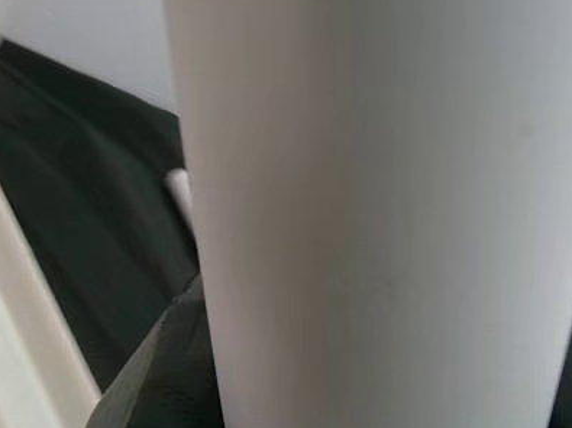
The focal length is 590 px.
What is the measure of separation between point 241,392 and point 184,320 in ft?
0.052

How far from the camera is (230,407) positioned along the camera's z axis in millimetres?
57

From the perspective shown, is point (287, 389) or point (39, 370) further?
point (39, 370)

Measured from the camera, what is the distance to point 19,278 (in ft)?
1.052

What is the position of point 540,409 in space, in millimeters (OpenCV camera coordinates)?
(24, 19, 55)

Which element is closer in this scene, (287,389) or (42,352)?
(287,389)

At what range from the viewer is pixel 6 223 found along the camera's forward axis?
13.08 inches

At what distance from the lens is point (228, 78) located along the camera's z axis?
0.053 m

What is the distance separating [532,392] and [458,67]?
30 mm

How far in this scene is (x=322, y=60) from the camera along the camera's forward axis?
1.87 inches

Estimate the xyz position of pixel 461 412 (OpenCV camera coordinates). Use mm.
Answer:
(16, 18, 51)

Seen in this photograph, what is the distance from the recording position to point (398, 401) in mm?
51

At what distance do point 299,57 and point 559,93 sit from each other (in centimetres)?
2.2

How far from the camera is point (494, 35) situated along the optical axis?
0.149 ft

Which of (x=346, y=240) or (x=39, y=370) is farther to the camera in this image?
(x=39, y=370)

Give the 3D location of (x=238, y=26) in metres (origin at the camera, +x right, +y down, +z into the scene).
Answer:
(-0.004, -0.016, 0.051)

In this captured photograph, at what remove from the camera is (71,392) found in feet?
0.960

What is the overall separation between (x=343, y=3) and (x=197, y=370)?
0.039 m

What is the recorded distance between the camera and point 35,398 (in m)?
0.283
